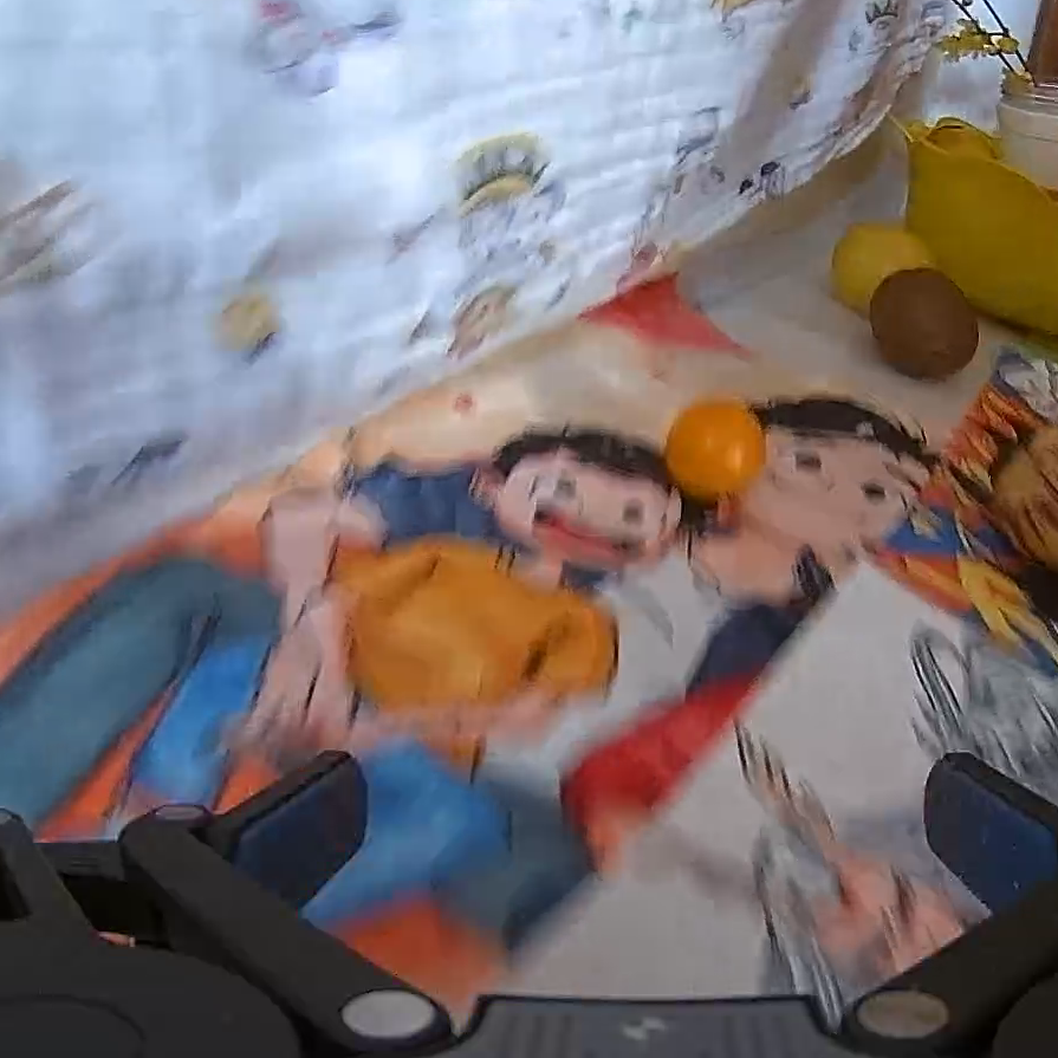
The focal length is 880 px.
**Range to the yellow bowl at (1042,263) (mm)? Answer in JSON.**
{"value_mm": 455}

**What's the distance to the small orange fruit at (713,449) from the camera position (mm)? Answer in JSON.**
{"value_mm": 285}

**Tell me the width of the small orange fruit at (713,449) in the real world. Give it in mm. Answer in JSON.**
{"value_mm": 34}

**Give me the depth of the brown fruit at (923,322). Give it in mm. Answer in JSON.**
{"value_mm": 399}

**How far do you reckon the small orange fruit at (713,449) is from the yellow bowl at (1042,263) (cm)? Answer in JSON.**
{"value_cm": 30.1}

